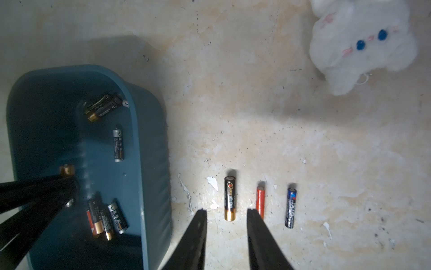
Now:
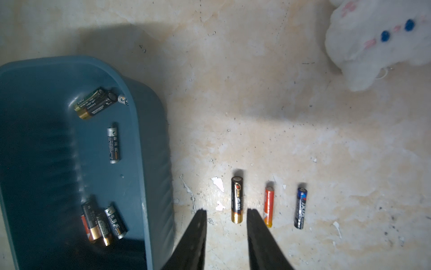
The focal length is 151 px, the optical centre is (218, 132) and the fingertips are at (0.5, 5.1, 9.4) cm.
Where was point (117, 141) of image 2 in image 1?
[122, 142]
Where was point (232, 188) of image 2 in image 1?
[225, 187]
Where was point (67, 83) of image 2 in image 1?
[78, 89]
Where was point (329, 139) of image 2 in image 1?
[317, 141]
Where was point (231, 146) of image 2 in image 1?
[224, 147]
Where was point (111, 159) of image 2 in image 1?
[116, 158]
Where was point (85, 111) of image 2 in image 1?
[93, 114]
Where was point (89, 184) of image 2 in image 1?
[95, 181]
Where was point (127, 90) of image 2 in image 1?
[129, 95]
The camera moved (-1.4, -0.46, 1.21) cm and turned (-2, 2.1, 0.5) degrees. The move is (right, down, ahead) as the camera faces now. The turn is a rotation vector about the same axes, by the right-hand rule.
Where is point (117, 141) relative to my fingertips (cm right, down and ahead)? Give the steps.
Same point in image 1: (122, 142)
Lens distortion: small
Without the rotation = (122, 142) rotated by (2, -2.1, -0.5) degrees = (114, 138)
Disparity in x = 114 - 117 = -3 px, too small to triangulate
Depth by eye ~ 19.6 cm
Right of the camera = (x - centre x) * depth / focal length = (117 - 218) * 19.6 / 151 = -13.1 cm
Down from the camera = (y - centre y) * depth / focal length = (141 - 132) * 19.6 / 151 = 1.2 cm
Offset = (right, down, depth) - fingertips = (-13.1, 1.2, 19.6) - (0.5, 5.1, 9.4) = (-13.6, -3.9, 10.2) cm
Would closing now pinch that exact spot? no
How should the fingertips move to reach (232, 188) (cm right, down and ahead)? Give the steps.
Same point in image 1: (225, 187)
Lens distortion: small
Without the rotation = (225, 187) rotated by (2, -2.1, -0.5) degrees = (220, 181)
Disparity in x = 220 - 232 = -12 px
Pixels from centre = 220 - 218 = 2 px
Depth = (focal length * move right - pixels from centre * move ahead) / disparity = (151 * (-1.4) - 2 * 1.21) / (-12) = (-211.4 - 2.42) / (-12) = -213.82 / (-12) = 17.8 cm
Right of the camera ~ 1.6 cm
Down from the camera ~ 6.1 cm
Offset = (right, down, depth) - fingertips = (1.6, 6.1, 17.8) - (0.5, 5.1, 9.4) = (1.1, 1.0, 8.4) cm
Would closing now pinch that exact spot? no
